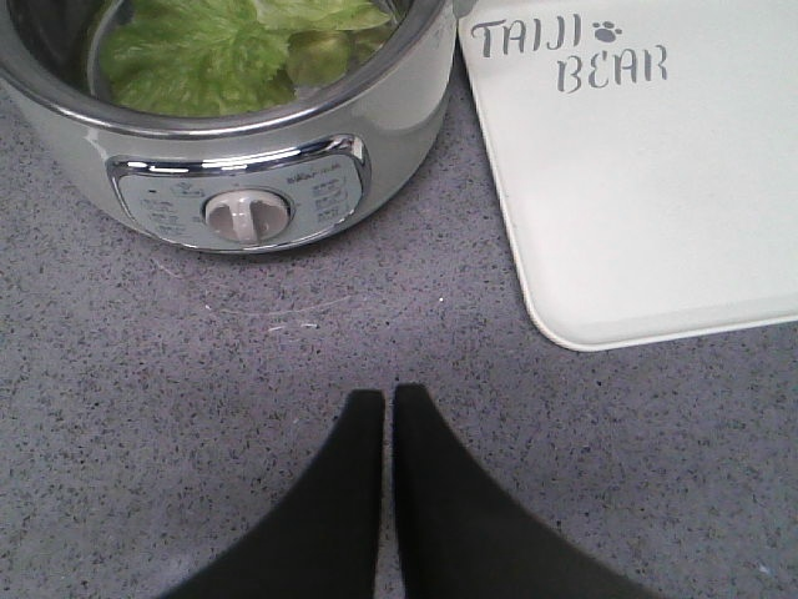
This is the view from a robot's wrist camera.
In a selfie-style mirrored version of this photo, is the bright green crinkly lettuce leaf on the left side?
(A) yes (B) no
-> (B)
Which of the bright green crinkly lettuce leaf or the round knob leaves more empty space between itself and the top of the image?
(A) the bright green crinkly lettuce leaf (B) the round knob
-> (B)
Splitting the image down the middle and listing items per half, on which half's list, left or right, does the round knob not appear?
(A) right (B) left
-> (A)
